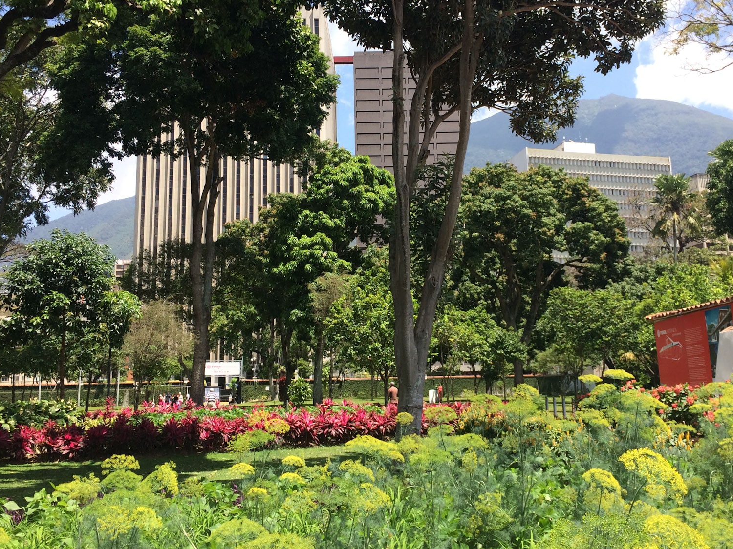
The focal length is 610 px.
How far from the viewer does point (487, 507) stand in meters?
3.40

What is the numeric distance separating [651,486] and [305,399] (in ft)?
103

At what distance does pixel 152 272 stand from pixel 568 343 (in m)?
20.7

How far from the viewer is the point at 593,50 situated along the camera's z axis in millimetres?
10173

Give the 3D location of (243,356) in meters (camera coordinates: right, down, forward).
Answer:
(-9.66, 6.54, 49.48)

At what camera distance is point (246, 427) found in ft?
43.8

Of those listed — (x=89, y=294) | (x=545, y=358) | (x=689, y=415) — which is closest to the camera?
(x=689, y=415)

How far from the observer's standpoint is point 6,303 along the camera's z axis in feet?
53.8

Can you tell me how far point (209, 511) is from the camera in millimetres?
4864

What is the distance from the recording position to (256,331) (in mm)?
44658

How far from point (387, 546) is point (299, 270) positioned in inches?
849

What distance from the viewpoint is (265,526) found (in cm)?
374

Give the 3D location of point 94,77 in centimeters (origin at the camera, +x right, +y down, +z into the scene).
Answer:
(-774, -563, 1817)

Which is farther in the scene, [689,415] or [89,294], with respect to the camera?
[89,294]

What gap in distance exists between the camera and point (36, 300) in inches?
631

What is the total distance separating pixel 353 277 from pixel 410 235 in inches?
541

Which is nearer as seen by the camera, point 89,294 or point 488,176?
point 89,294

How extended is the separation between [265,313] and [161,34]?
15.6m

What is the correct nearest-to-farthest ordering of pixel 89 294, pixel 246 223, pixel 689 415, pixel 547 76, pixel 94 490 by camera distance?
1. pixel 94 490
2. pixel 689 415
3. pixel 547 76
4. pixel 89 294
5. pixel 246 223

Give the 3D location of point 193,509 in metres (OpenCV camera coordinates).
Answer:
(-1.25, 1.72, 4.58)

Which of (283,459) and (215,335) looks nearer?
(283,459)

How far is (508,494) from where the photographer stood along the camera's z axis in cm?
409

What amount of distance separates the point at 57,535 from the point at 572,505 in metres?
3.40
